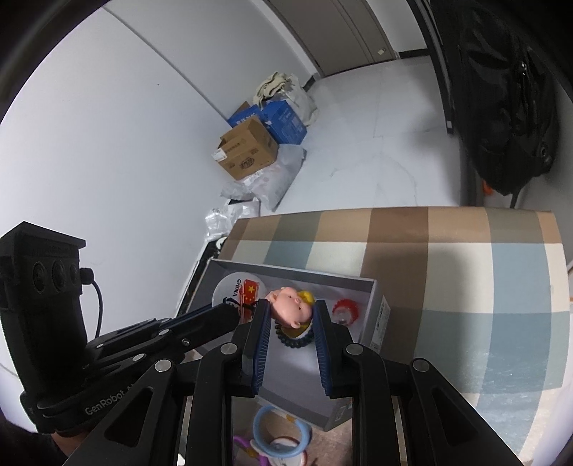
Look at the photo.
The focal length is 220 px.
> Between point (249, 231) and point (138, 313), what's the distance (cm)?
Roughly 86.1 cm.
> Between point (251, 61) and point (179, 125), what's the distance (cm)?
Roughly 86.4 cm.
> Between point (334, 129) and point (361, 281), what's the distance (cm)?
Roughly 125.2 cm.
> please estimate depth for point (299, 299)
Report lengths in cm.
Roughly 12.1 cm.
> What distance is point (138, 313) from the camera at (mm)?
Roughly 803 mm.
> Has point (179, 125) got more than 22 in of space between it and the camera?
Yes.
